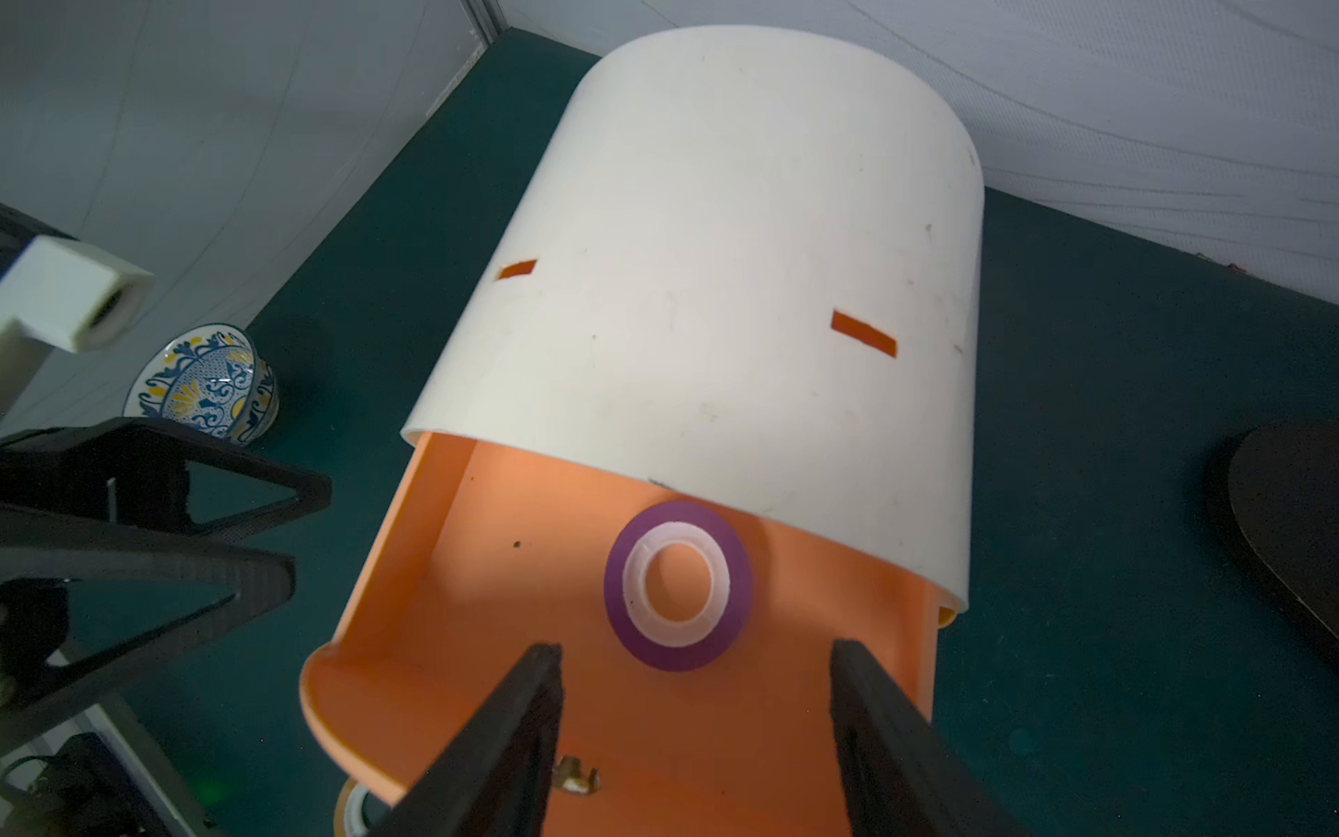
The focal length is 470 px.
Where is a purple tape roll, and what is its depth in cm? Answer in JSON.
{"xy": [676, 521], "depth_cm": 17.6}
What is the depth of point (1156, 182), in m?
0.371
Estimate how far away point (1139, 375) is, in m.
0.361
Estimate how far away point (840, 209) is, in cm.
14.9
